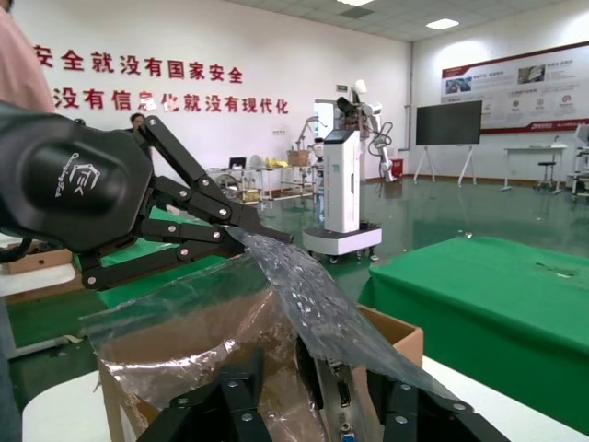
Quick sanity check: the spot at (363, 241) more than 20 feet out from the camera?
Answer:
no
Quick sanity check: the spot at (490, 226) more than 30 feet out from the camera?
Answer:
no
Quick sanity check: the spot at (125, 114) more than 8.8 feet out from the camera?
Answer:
yes
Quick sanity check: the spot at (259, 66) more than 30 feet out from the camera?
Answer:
no
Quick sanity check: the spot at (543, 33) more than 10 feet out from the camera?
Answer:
yes
